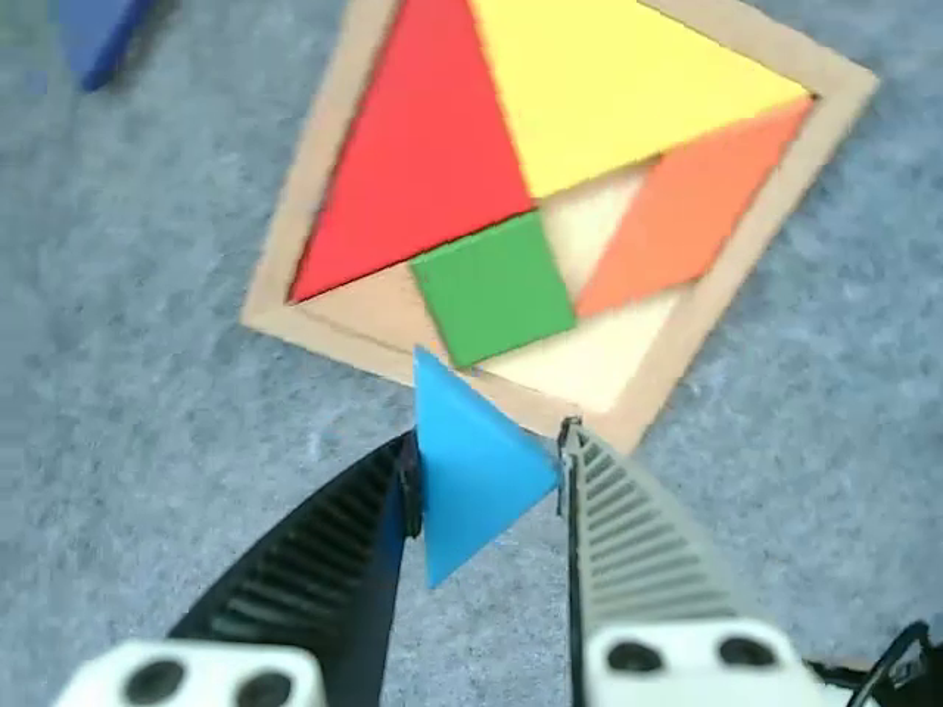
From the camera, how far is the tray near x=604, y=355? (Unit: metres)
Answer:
0.197 m
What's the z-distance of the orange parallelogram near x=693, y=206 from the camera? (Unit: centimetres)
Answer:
17.0 cm
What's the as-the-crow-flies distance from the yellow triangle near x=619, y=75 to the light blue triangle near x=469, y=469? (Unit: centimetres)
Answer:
10.0 cm
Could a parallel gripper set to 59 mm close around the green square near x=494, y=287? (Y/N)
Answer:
Y
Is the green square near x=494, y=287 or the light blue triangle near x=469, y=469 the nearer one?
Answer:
the light blue triangle
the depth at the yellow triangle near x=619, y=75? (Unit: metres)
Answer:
0.158 m
